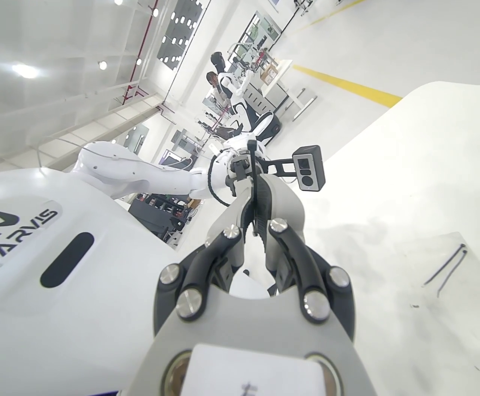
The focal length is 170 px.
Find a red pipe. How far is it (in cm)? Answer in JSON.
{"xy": [135, 59], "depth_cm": 545.4}
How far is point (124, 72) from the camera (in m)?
5.363
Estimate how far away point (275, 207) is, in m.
0.099
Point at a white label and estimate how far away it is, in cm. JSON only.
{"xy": [217, 370], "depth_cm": 4.4}
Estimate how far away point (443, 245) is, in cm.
30.0
